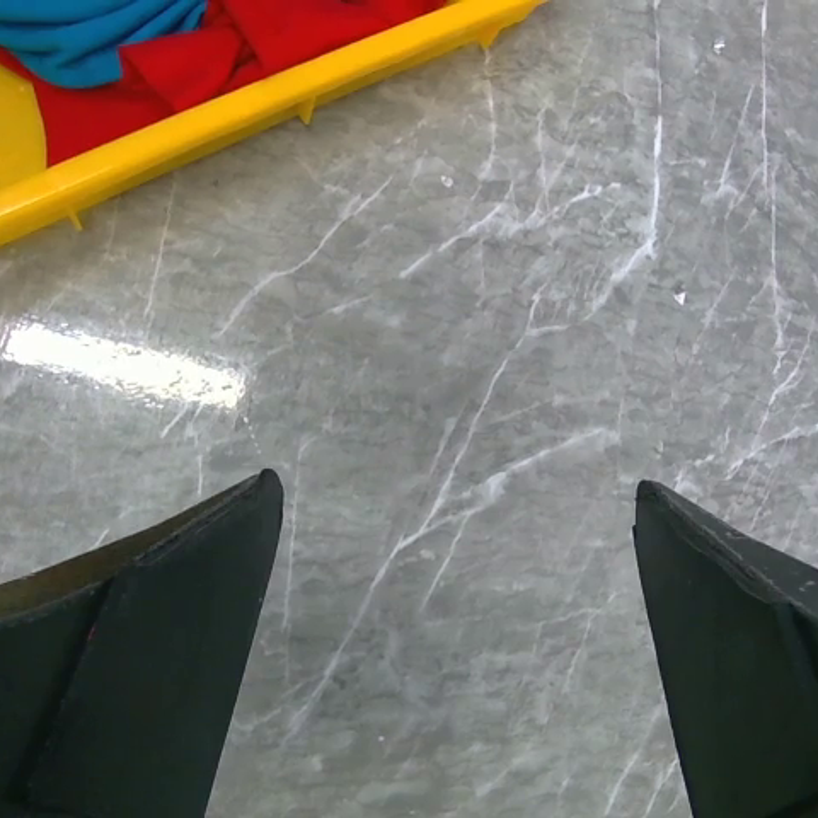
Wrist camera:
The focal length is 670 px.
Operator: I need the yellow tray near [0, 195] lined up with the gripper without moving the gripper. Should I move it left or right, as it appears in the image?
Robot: right
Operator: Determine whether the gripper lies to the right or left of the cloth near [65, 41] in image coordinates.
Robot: right
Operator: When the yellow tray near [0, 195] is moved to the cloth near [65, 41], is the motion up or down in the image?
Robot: up
